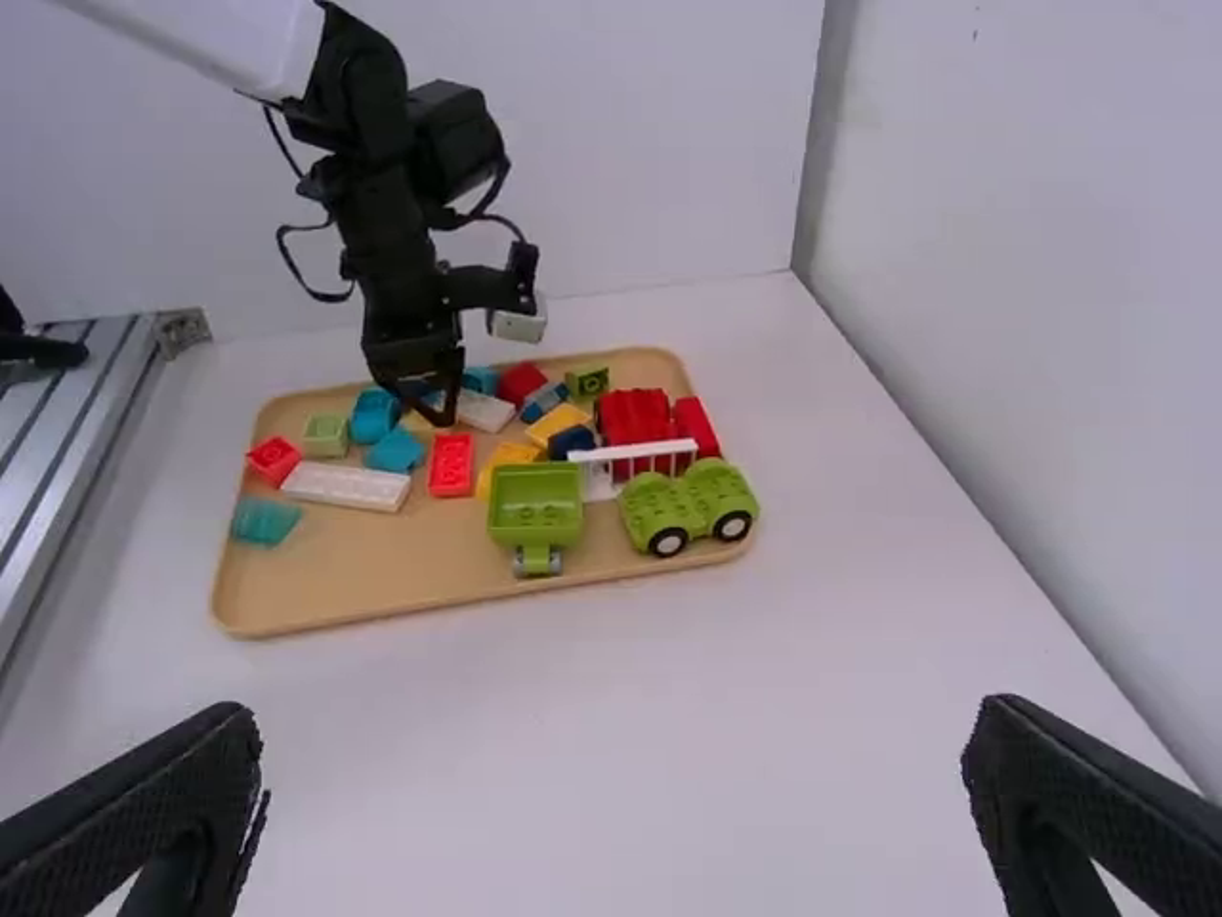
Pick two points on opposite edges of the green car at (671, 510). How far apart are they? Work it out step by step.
True size ≈ 9.3 cm
Edge pixels: (625, 522), (751, 492)
Size in pixels = √((751 - 625)² + (522 - 492)²) = 130 px
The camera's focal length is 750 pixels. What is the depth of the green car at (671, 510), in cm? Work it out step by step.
Distance from the camera = focal length × true size / size in pixels = 750 × 9.3 / 130 = 53.7 cm
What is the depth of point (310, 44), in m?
0.38
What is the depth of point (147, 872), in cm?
8.1
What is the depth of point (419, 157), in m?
0.48
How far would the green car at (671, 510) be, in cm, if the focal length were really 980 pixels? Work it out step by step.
Distance from the camera = focal length × true size / size in pixels = 980 × 9.3 / 130 = 70.1 cm
